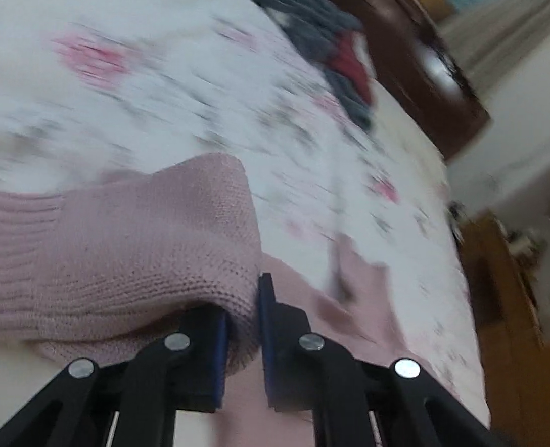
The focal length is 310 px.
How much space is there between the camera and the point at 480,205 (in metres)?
2.038

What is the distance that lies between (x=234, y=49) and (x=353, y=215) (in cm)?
40.0

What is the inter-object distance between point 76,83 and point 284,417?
38.2 centimetres

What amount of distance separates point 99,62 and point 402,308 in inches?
24.62

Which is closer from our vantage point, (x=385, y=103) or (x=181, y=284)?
(x=181, y=284)

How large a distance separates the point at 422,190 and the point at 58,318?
1.268m

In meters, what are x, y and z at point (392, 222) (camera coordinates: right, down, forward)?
(0.290, -0.001, 0.726)

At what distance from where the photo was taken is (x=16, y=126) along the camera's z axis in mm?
171

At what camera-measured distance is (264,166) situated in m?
0.429

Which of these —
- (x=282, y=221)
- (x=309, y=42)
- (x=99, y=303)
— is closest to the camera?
(x=99, y=303)

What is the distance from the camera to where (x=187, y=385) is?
64 mm

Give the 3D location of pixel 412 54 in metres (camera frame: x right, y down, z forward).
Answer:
(0.772, -0.897, 1.389)

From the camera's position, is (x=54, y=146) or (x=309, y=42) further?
(x=309, y=42)

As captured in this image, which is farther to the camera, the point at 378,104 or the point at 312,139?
the point at 378,104

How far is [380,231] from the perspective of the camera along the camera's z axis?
25.48 inches

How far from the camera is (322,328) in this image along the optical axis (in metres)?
0.362

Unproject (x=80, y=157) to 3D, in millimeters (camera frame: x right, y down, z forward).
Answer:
(-158, -53, 214)

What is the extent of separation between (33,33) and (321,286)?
0.465 m

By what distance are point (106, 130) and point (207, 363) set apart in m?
0.255

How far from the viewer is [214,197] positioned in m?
0.130

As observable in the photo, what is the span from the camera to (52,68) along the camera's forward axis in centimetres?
21.7

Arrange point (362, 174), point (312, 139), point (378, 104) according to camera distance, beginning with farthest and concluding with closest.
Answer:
1. point (378, 104)
2. point (362, 174)
3. point (312, 139)

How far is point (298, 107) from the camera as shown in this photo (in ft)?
2.063
